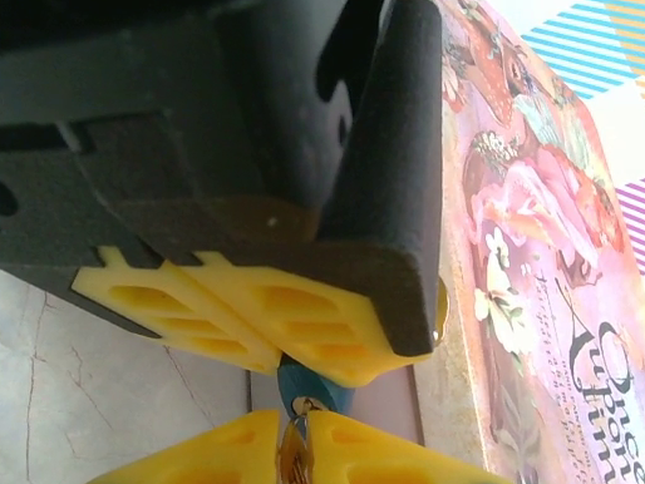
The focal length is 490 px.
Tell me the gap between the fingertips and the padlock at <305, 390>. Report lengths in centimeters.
0.9
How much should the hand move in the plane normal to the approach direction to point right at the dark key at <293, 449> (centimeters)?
left by 0.0; down by 0.2
